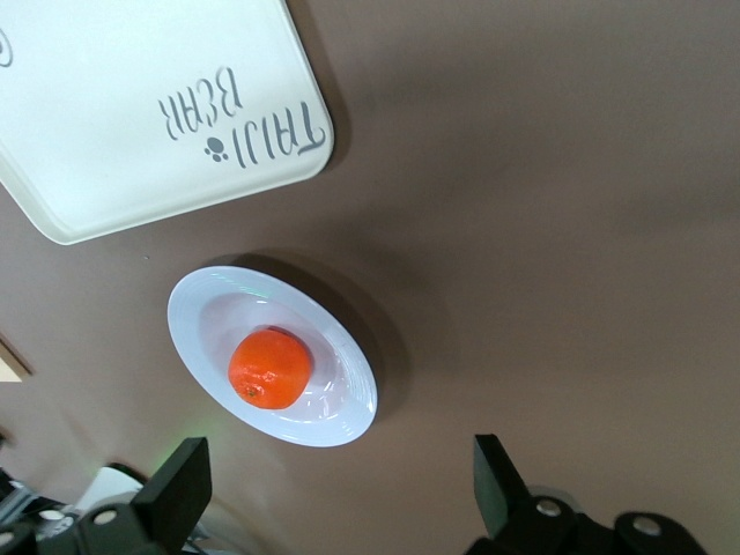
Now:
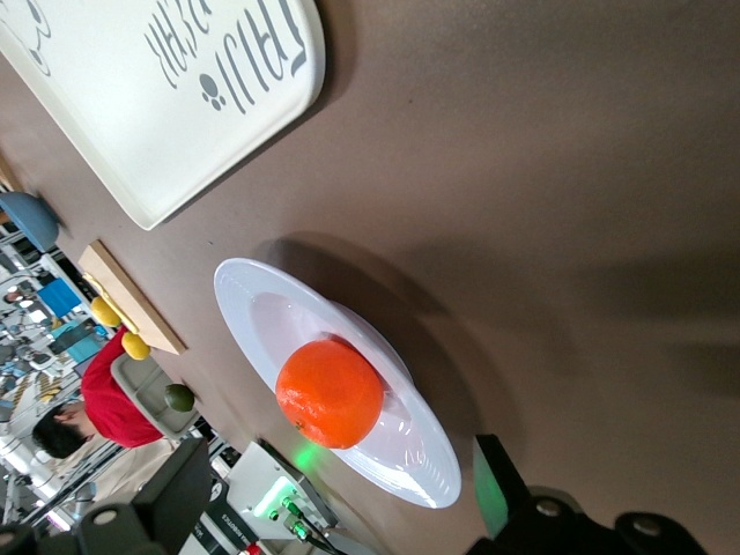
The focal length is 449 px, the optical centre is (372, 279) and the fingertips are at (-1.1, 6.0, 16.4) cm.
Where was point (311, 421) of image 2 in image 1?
[264, 386]
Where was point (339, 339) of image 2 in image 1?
[277, 328]
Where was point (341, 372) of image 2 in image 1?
[288, 349]
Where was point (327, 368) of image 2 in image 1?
[277, 346]
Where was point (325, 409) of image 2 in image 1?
[277, 376]
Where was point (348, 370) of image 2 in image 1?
[292, 348]
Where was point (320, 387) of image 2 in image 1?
[273, 361]
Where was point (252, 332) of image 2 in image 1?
[194, 331]
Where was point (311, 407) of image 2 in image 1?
[266, 375]
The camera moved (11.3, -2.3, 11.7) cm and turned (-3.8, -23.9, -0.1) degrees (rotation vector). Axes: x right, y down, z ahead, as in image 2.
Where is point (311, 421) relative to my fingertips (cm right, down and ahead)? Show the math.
Same point in image 1: (264, 386)
Lens distortion: small
Corrected for the turn = (264, 386) rotated by (3.8, 23.9, 0.1) degrees = (454, 354)
Shift in x = 454 - 311 = 143 px
Pixels from centre = 454 - 372 = 82 px
Depth = (focal length × move right - pixels from centre × move ahead) / shift = (449 × 11.3 - 82 × 11.7) / 143 = (5073.7 - 959.4) / 143 = 4114.3 / 143 = 28.8 cm
Right of the camera = (x - centre x) × depth / focal length = (311 - 372) × 28.8 / 449 = -3.9 cm
Down from the camera = (y - centre y) × depth / focal length = (421 - 279) × 28.8 / 449 = 9.1 cm
From the fingertips = (right, down, depth) - fingertips = (-3.9, 9.1, 28.8) - (-1.1, 6.0, 16.4) = (-2.8, 3.1, 12.4) cm
Between the fingers? no
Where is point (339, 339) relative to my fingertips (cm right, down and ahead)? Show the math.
Same point in image 1: (277, 328)
Lens distortion: small
Corrected for the turn = (277, 328) rotated by (3.8, 23.9, 0.1) degrees = (467, 298)
Shift in x = 467 - 339 = 128 px
Pixels from centre = 467 - 372 = 95 px
Depth = (focal length × move right - pixels from centre × move ahead) / shift = (449 × 11.3 - 95 × 11.7) / 128 = (5073.7 - 1111.5) / 128 = 3962.2 / 128 = 31.0 cm
Right of the camera = (x - centre x) × depth / focal length = (339 - 372) × 31.0 / 449 = -2.3 cm
Down from the camera = (y - centre y) × depth / focal length = (339 - 279) × 31.0 / 449 = 4.1 cm
From the fingertips = (right, down, depth) - fingertips = (-2.3, 4.1, 31.0) - (-1.1, 6.0, 16.4) = (-1.2, -1.9, 14.6) cm
Between the fingers? no
